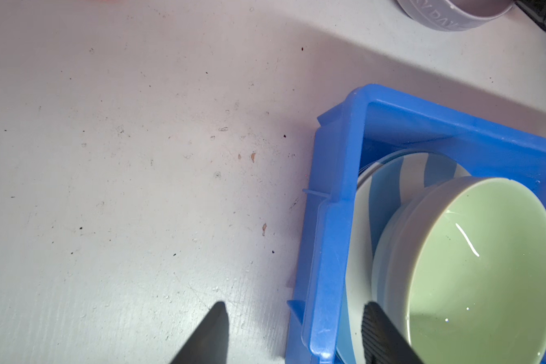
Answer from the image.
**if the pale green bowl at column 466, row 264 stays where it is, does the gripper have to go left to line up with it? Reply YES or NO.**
NO

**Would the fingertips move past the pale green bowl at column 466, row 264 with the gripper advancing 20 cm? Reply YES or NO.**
YES

